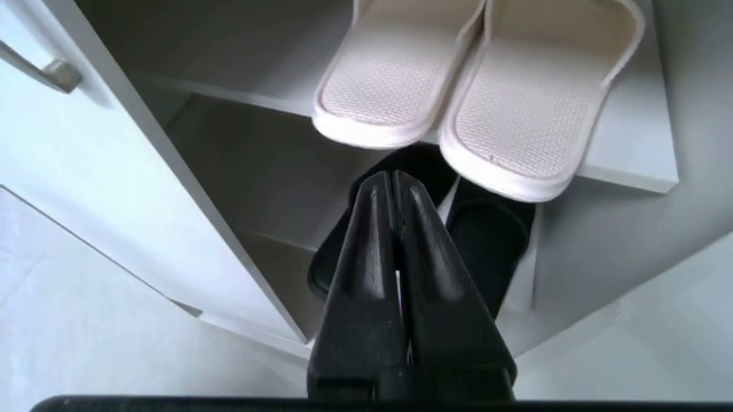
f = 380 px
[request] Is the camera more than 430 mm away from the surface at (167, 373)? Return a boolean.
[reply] True
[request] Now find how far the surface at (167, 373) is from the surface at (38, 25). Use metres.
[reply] 0.731 m.
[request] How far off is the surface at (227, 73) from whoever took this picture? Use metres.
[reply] 0.309 m.
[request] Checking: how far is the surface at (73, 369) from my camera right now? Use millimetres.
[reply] 782 mm.
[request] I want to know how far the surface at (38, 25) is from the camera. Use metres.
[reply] 0.226 m.
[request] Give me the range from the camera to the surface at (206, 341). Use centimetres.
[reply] 77.4 cm.
